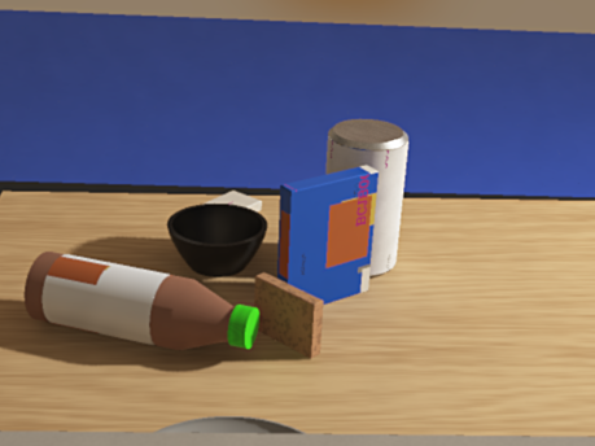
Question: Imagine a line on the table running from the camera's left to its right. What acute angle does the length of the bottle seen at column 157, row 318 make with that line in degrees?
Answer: 18°

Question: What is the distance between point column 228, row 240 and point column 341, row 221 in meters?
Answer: 0.141 m

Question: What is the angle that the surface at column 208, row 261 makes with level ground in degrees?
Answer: 64°

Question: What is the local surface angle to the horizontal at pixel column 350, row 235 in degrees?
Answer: 90°

